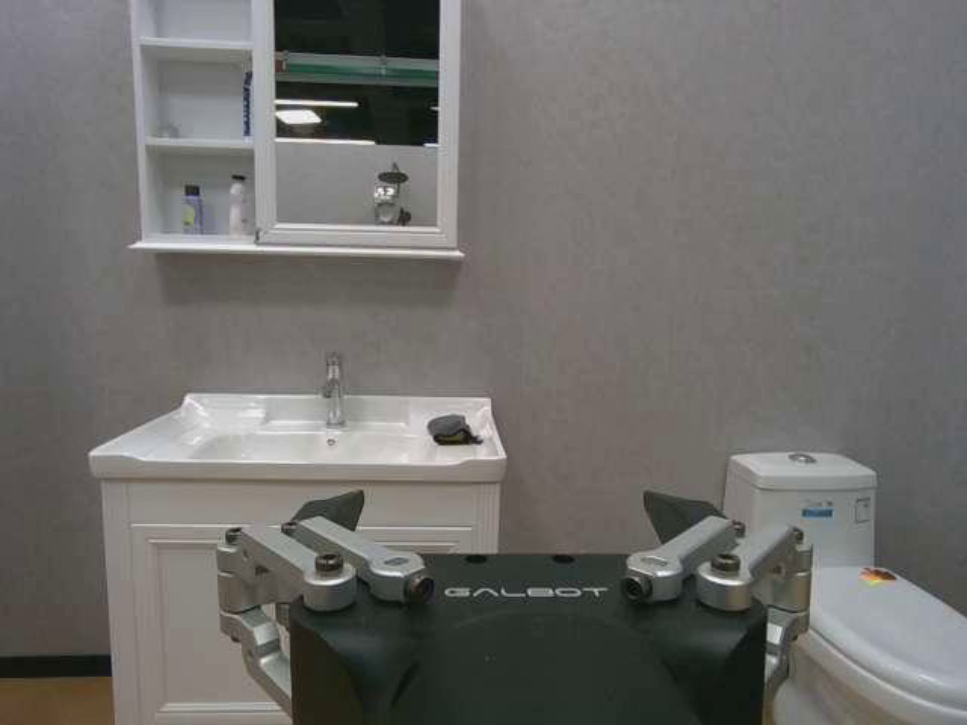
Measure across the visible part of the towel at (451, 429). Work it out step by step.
Physical size ≈ 10.3 cm
Edge pixels: (428, 429), (470, 429)
Apparent size = 470 − 428 = 42 px
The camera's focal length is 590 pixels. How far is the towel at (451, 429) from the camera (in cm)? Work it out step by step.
Distance = focal length × physical size ÷ apparent size = 590 × 10.3 ÷ 42 = 144.7 cm
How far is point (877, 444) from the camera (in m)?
1.649
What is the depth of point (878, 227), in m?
1.562
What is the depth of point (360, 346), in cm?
155.3
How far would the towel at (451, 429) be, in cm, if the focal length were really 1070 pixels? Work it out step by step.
Distance = focal length × physical size ÷ apparent size = 1070 × 10.3 ÷ 42 = 262.4 cm
